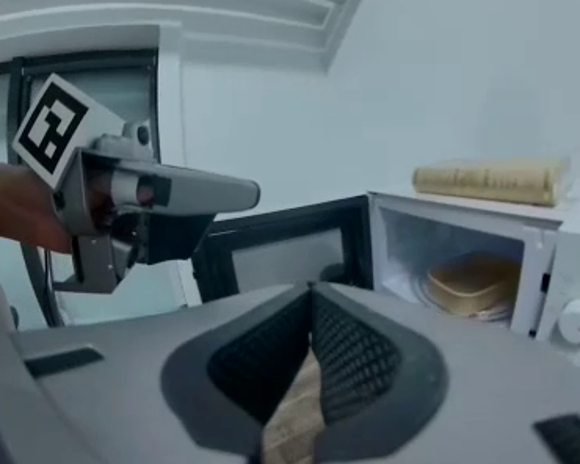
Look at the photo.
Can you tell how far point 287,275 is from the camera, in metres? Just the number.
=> 0.469
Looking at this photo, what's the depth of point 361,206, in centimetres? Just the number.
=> 45.1
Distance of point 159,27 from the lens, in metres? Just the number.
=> 0.827
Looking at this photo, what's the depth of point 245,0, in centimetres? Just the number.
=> 92.4
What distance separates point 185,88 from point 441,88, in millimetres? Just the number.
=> 1207
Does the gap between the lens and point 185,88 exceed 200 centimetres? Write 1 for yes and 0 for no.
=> 0
